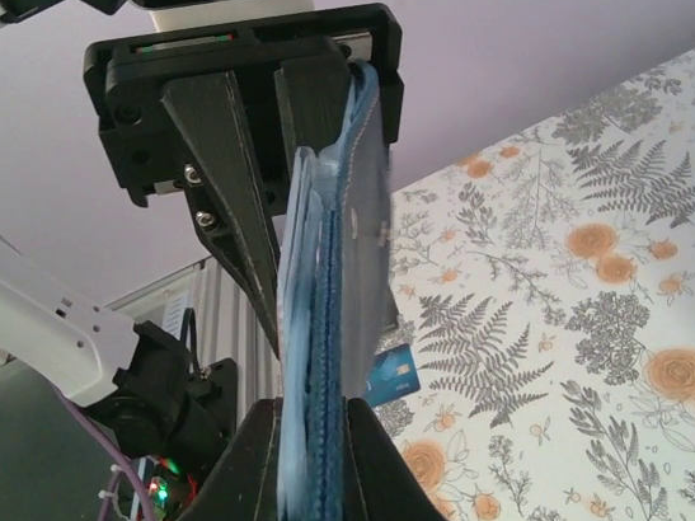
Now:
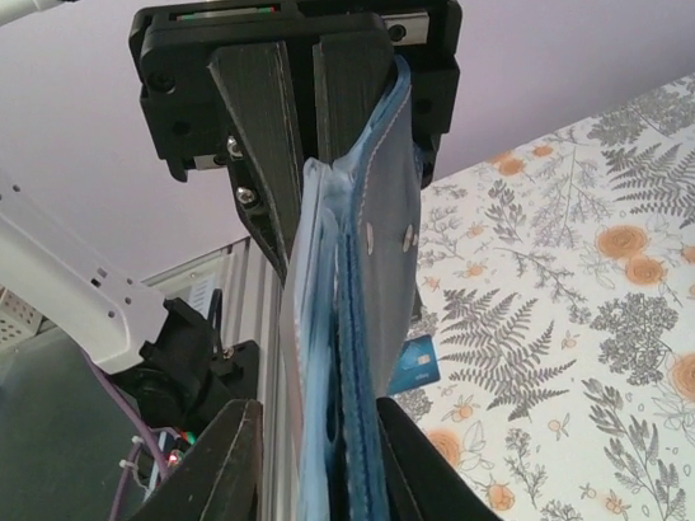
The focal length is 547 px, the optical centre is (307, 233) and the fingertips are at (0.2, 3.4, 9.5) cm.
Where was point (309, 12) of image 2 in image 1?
[265, 37]
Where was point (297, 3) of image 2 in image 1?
[253, 29]
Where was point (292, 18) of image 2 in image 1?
[251, 44]
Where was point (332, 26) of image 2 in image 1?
[289, 51]
